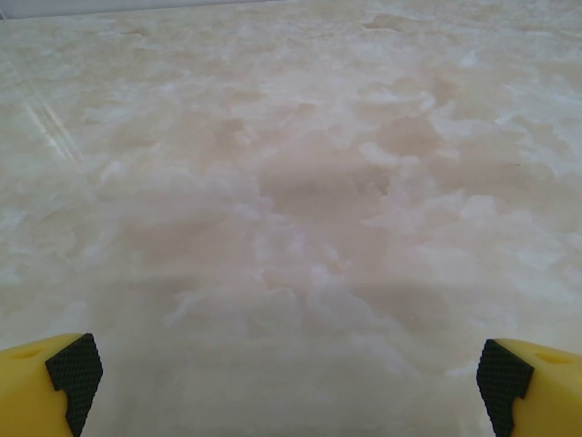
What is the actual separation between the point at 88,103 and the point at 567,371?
30.2 cm

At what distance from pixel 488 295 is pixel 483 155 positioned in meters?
0.090

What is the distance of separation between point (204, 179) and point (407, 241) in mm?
115

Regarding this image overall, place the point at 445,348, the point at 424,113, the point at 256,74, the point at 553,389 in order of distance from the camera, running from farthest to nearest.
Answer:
the point at 256,74 → the point at 424,113 → the point at 445,348 → the point at 553,389

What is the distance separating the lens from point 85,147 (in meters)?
0.245

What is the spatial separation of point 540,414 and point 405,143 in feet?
0.584

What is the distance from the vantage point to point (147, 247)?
0.194m

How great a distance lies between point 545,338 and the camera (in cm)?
15.6

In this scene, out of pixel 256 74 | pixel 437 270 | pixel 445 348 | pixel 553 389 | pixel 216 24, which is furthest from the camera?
pixel 216 24

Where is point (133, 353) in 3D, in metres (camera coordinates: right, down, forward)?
(-0.066, 0.056, 0.161)

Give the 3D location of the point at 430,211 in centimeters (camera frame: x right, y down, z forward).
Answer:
(7.1, -0.4, 19.9)

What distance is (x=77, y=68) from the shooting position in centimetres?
30.5

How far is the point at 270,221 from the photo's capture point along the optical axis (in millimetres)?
200

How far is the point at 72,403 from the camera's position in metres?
0.084

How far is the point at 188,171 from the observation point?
226 millimetres

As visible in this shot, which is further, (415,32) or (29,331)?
(415,32)

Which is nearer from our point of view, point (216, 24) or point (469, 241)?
point (469, 241)

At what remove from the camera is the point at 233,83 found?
27.9cm

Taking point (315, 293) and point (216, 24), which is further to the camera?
point (216, 24)

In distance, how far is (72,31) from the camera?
0.345 meters

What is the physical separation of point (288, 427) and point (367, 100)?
7.84 inches

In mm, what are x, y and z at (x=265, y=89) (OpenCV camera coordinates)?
(-18, -90, 272)

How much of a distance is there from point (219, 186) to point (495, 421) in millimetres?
167
